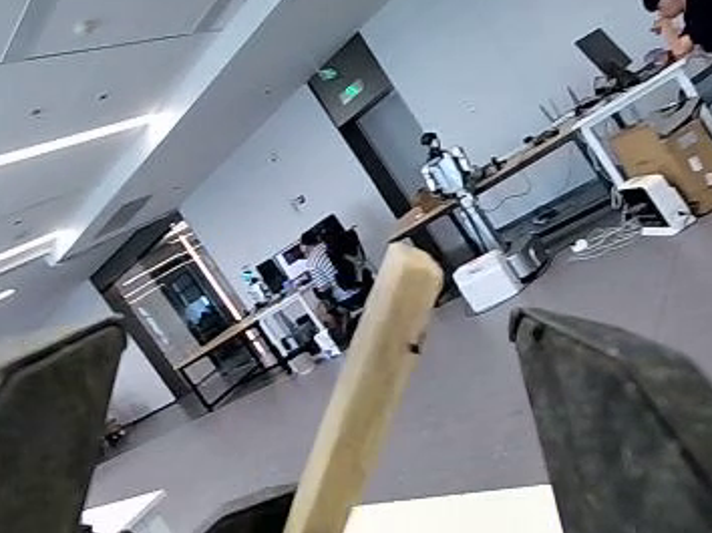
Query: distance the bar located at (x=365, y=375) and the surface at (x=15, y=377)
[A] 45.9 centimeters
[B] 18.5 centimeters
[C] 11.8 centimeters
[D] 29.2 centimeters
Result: [C] 11.8 centimeters
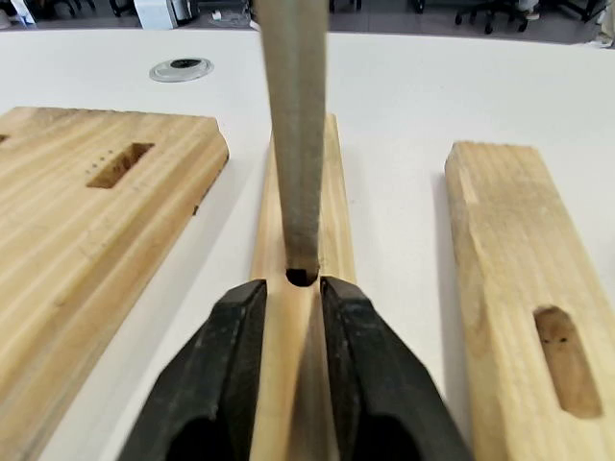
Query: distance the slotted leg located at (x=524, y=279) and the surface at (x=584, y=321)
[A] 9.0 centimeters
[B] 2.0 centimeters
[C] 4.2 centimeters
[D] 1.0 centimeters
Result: [B] 2.0 centimeters
